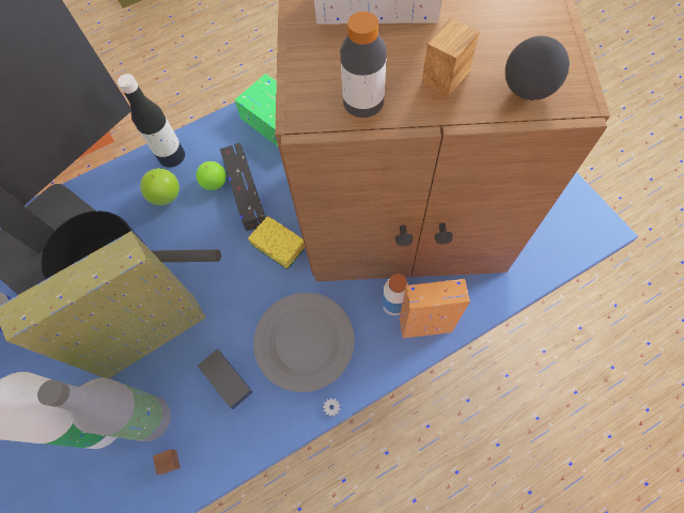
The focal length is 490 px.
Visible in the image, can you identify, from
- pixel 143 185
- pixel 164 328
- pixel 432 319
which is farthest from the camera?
pixel 143 185

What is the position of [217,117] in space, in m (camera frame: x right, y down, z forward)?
(-0.287, -0.321, 1.139)

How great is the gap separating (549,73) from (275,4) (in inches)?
85.06

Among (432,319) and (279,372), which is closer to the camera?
(432,319)

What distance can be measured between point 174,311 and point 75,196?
41.4 centimetres

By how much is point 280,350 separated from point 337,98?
0.49 meters

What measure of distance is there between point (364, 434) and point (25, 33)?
4.351 feet

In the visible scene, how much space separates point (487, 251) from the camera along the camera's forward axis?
857mm

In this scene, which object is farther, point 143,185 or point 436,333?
point 143,185

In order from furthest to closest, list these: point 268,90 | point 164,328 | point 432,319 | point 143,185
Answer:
point 268,90, point 143,185, point 164,328, point 432,319

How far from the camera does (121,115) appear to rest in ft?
3.32

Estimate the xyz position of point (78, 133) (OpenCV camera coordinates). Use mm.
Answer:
(-506, -237, 951)

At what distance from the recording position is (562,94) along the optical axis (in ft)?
1.89

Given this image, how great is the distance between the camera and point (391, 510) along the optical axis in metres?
1.47

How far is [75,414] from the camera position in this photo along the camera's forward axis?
0.65 m

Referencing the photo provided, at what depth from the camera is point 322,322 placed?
0.93 m

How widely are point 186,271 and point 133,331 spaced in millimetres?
191

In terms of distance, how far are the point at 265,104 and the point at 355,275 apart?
430 millimetres

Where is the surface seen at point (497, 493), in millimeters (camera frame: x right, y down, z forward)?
(463, 704, 1472)

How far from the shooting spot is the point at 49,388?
23.59 inches

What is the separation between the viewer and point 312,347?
906 mm

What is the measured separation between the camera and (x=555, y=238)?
3.207 feet
